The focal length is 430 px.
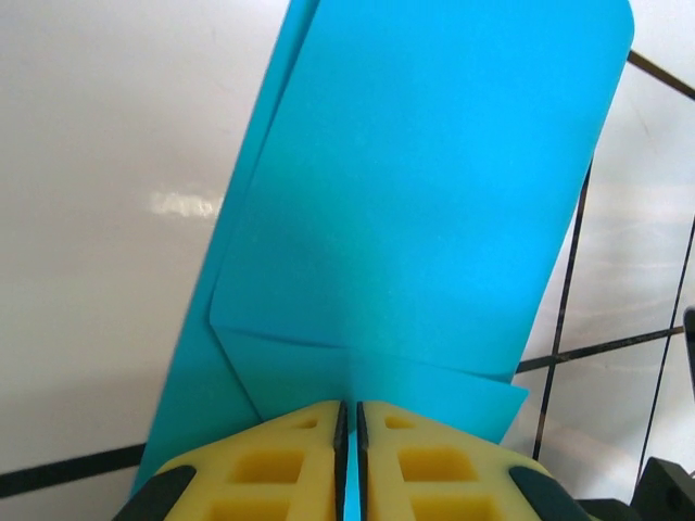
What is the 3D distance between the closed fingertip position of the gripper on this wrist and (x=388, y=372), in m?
0.013

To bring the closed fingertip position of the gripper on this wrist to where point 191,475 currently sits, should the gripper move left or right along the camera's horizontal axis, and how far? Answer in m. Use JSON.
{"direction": "left", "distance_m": 0.024}

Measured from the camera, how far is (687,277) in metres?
0.199

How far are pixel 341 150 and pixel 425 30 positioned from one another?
32 millimetres

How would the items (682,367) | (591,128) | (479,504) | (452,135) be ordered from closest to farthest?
(479,504), (452,135), (591,128), (682,367)

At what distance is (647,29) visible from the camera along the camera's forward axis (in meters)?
0.139

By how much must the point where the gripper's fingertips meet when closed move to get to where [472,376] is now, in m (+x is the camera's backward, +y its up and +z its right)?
(-0.024, 0.003, 0.034)

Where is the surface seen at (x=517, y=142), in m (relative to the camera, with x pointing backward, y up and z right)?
(-0.112, 0.031, 0.045)

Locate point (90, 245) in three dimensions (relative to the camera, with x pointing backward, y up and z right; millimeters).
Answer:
(-63, 3, -37)

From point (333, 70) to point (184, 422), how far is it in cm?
6.9

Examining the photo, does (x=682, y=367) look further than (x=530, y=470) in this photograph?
Yes

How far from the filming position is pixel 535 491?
0.057 meters

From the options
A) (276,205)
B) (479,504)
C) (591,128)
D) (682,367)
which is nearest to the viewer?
(479,504)

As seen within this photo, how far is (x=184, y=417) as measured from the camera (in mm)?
74

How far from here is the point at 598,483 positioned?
18.5cm

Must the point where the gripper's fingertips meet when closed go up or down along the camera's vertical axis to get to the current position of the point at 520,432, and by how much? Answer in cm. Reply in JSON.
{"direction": "down", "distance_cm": 2.2}

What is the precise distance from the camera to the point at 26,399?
0.062 m

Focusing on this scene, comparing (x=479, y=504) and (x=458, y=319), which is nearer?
(x=479, y=504)

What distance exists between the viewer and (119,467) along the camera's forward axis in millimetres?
71

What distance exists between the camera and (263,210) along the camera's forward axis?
0.077 meters

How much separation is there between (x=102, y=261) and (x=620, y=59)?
0.153 m

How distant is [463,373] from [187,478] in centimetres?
7.7

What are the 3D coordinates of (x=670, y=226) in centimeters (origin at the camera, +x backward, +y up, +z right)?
(-17.7, 1.5, 13.6)

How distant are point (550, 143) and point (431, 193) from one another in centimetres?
4.7

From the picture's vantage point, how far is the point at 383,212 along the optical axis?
92mm

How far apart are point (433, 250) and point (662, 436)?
208 millimetres
